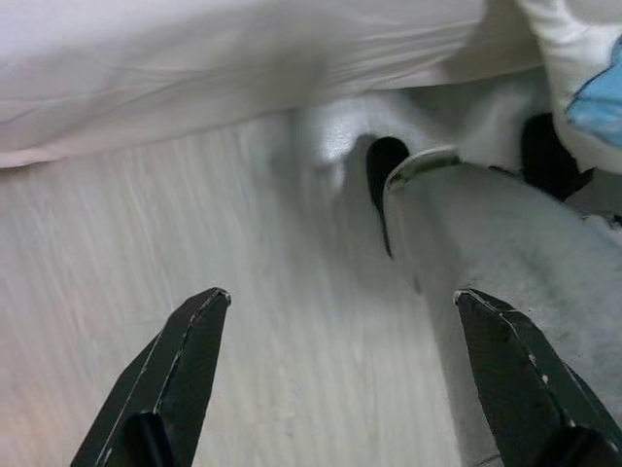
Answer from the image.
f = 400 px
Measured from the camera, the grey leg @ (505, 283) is 133 mm away.
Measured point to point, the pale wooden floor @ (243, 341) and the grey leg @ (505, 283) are 587 mm apart.
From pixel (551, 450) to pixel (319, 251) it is 564 mm.
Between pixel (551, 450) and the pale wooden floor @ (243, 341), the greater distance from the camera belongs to the pale wooden floor @ (243, 341).
